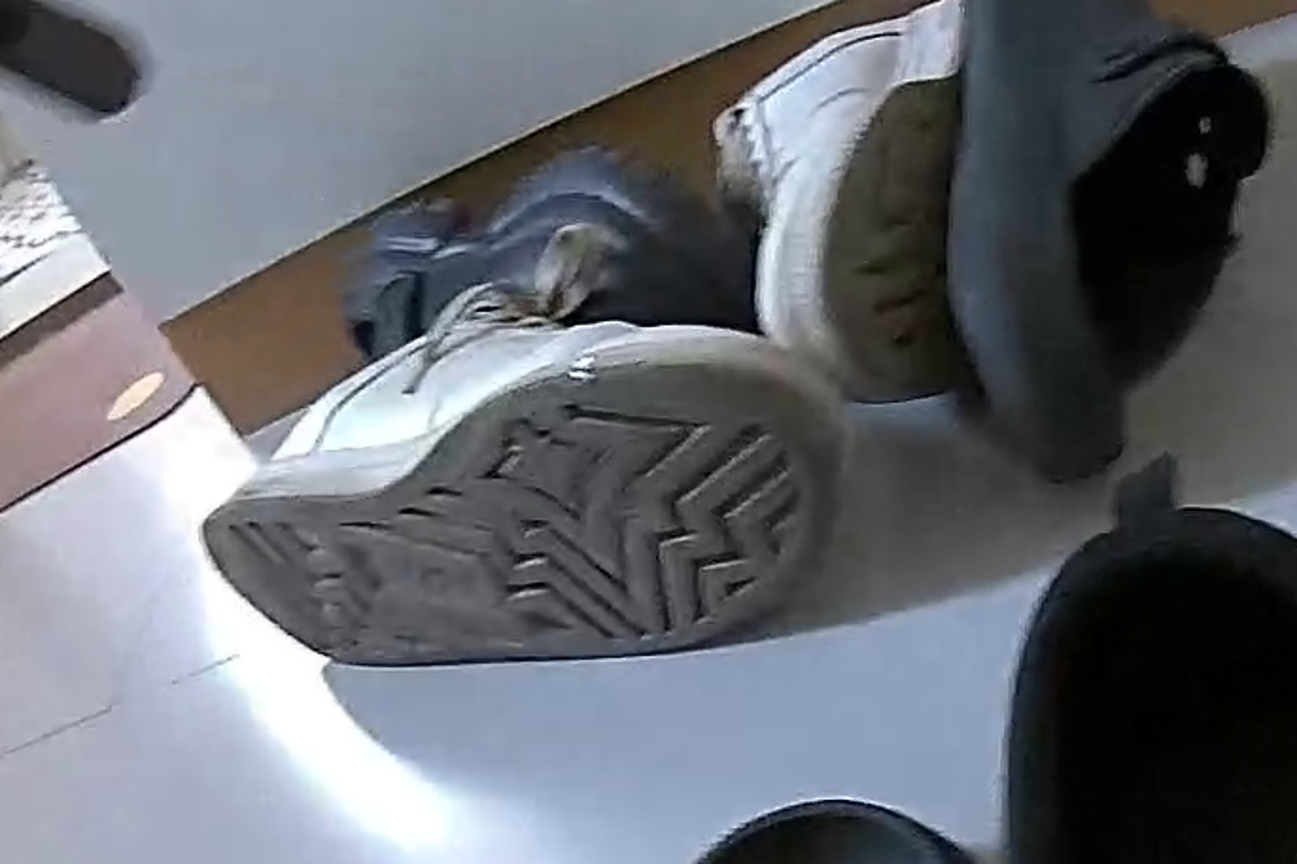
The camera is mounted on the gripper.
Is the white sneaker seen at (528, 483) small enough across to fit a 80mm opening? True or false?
False.
